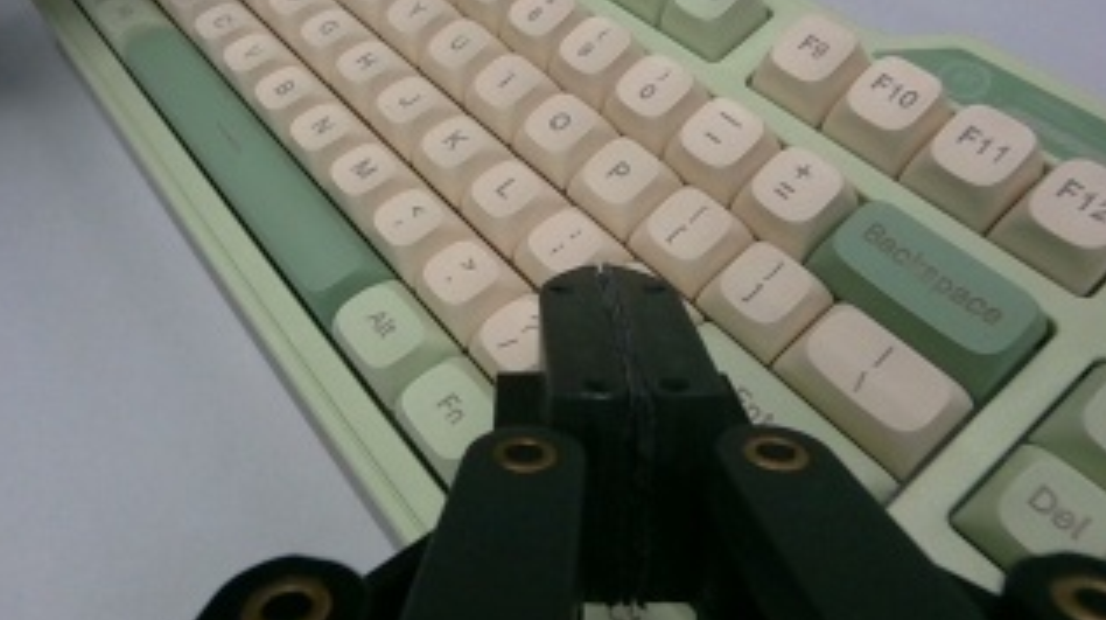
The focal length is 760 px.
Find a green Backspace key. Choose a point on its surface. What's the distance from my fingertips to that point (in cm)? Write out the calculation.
Where the fingertips would meet: pixel (593, 338), depth ~ 11.2 cm
Green Backspace key: pixel (929, 295), depth ~ 12.6 cm
Ahead = object depth - fingertip depth = 12.6 - 11.2 = 1.4 cm
Right of the fingertips ~ 5.7 cm
Down from the fingertips ~ -0.6 cm
Total distance = sqrt(ahead**2 + right**2 + down**2) = sqrt(1.4**2 + 5.7**2 + (-0.6)**2) = 5.9 cm
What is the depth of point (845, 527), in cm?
5.9
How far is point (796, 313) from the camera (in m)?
0.13
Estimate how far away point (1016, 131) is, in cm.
13.3
